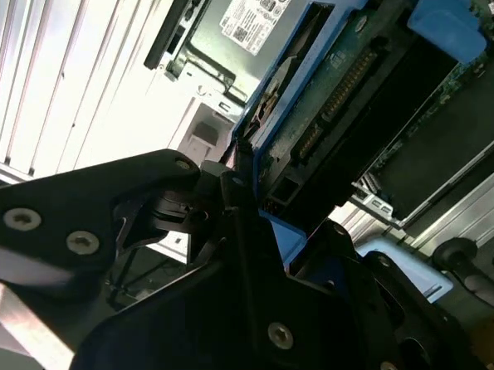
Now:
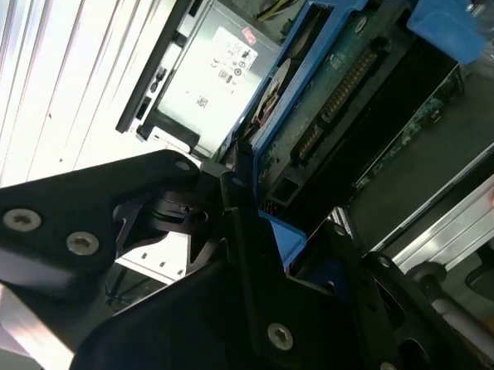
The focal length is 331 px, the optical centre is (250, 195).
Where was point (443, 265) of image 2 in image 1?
[474, 241]
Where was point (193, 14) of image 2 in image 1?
out of view
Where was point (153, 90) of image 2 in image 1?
[187, 18]
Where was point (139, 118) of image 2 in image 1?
[171, 52]
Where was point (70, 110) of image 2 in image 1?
[84, 68]
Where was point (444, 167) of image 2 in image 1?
out of view
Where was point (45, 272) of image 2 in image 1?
on the gripper
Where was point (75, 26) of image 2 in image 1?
out of view
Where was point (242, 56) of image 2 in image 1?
out of view
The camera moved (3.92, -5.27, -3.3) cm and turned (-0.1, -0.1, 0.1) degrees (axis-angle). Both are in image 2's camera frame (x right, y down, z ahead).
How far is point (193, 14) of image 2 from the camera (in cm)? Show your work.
Match in image 1: out of view, so can't triangulate
Depth ≈ 28.3 cm
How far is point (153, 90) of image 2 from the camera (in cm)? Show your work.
Match in image 1: (187, 18)
Lens distortion: small
With the camera's turn undone = (187, 18) rotated by (0.1, 0.1, -0.1) degrees = (187, 17)
Disparity in y = 17 - 90 = -73 px
Pixels from centre = 17 - 195 = -178 px
Depth = (focal length * move down - pixels from centre * move ahead) / disparity = (331 * (-5.27) - (-178) * (-3.3)) / (-73) = (-1744.37 - 587.4) / (-73) = -2331.77 / (-73) = 31.9 cm
